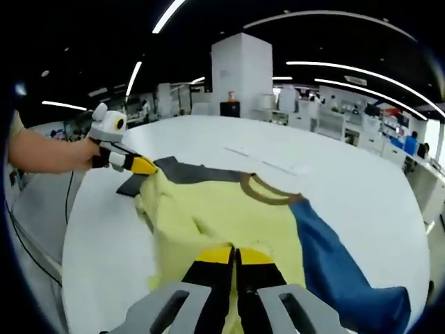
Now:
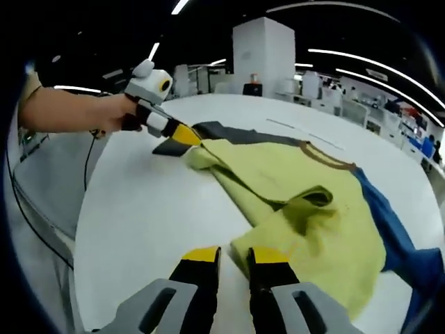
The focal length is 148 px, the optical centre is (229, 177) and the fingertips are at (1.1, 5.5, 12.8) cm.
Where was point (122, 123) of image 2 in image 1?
[92, 162]
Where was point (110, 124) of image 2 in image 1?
[82, 165]
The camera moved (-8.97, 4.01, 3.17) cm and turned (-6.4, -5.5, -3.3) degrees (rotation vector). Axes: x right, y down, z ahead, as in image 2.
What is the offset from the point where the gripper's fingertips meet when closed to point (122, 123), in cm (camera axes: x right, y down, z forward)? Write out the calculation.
Match in image 1: (92, 162)
Lens distortion: too large to triangulate
Depth ≈ 19.6 cm
Right of the camera ≈ -18.8 cm
Down from the camera ≈ -9.5 cm
From the fingertips = (right, down, depth) - fingertips = (-18.8, -9.5, 19.6) - (1.1, 5.5, 12.8) = (-19.9, -15.0, 6.8) cm
Between the fingers? no
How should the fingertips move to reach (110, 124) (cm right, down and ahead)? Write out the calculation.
Match in image 1: (82, 165)
Lens distortion: too large to triangulate
Depth ≈ 17.5 cm
Right of the camera ≈ -19.7 cm
Down from the camera ≈ -8.8 cm
From the fingertips = (right, down, depth) - fingertips = (-19.7, -8.8, 17.5) - (1.1, 5.5, 12.8) = (-20.8, -14.3, 4.7) cm
Between the fingers? no
